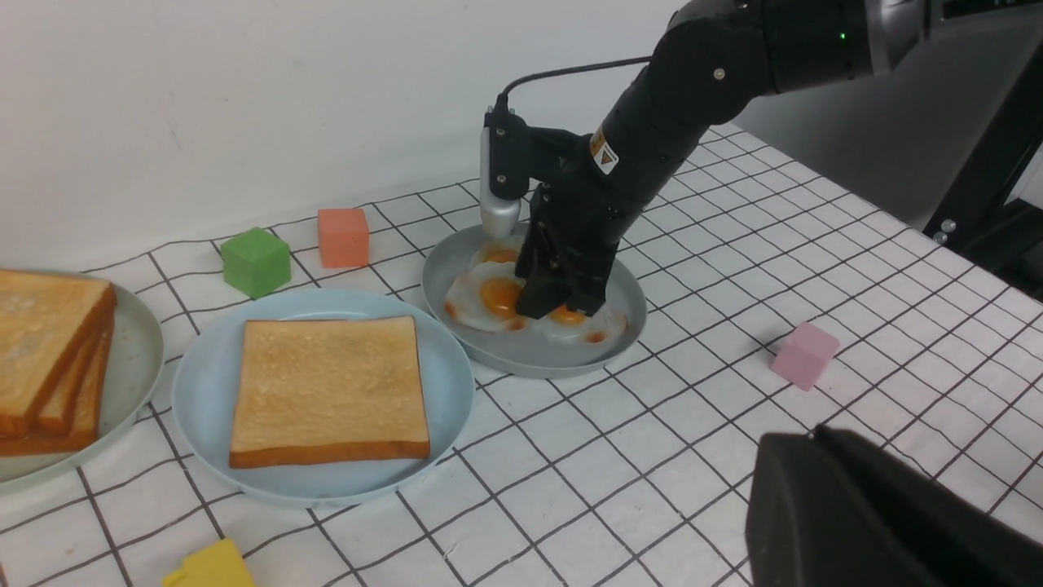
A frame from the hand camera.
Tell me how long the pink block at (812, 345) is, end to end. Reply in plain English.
2.1 in, roughly.
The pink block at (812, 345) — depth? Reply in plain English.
Maybe 24.3 in.
